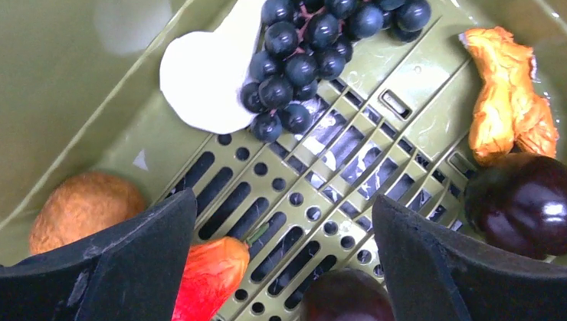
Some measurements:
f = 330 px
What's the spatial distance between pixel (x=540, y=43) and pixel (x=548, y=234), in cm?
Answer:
11.3 centimeters
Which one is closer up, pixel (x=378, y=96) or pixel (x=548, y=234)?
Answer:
pixel (x=548, y=234)
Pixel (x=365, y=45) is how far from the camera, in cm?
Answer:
21.5 centimeters
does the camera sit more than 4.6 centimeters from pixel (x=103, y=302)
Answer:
yes
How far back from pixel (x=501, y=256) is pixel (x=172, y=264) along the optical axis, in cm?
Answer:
4.2 centimeters
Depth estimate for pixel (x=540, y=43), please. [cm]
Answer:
19.4 centimeters
